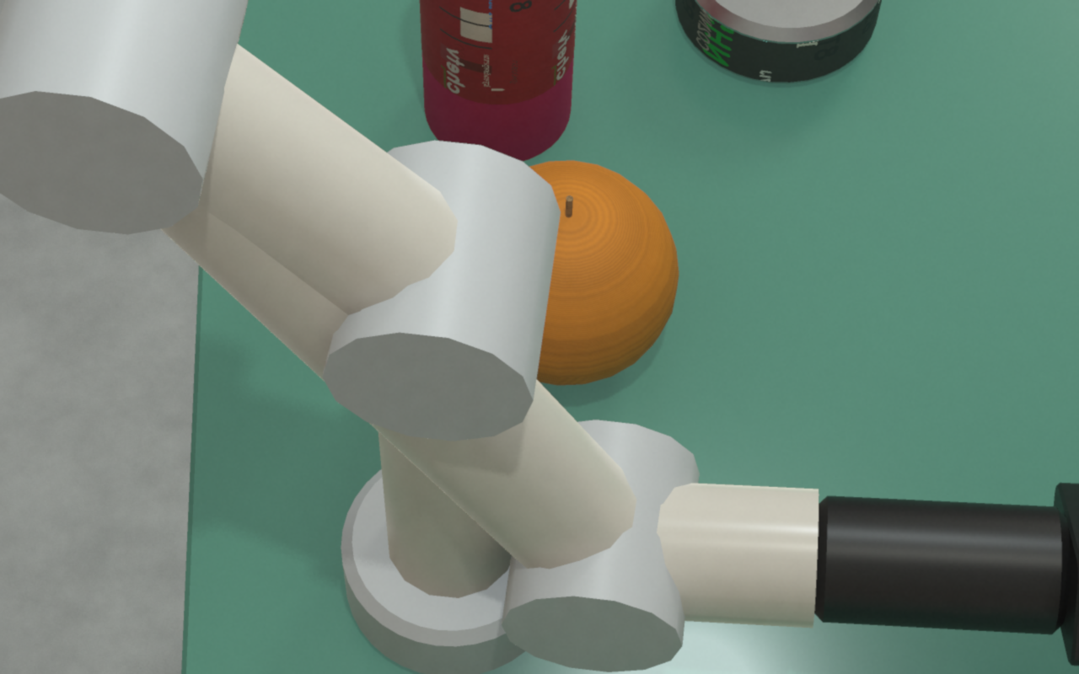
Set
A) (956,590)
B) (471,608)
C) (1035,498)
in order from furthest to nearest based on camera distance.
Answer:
(1035,498) > (471,608) > (956,590)

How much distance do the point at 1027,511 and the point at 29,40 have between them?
14.02 inches

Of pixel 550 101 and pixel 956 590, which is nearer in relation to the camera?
pixel 956 590

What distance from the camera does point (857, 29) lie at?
35.26 inches

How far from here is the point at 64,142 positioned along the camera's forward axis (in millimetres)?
532

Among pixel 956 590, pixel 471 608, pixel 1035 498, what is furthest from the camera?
pixel 1035 498

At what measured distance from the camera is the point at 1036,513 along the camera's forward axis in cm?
70.9

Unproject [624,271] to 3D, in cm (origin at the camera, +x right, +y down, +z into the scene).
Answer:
(3.0, -2.3, 78.2)

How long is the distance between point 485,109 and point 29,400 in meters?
0.839

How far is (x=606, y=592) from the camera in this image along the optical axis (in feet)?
2.273

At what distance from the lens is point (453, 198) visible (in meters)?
0.611

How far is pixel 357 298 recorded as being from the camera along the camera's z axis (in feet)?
1.952

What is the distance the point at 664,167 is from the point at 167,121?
392mm

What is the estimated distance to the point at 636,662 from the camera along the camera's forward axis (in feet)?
2.397

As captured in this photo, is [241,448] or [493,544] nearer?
[493,544]

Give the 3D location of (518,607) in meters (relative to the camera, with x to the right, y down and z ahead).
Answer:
(-0.007, 0.086, 0.705)

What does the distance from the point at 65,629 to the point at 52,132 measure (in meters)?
1.040

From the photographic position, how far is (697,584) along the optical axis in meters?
0.709

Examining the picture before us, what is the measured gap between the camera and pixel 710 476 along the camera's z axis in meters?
0.818

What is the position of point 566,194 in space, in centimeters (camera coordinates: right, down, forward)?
(0.9, -5.1, 79.0)

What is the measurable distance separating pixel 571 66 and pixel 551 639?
253mm
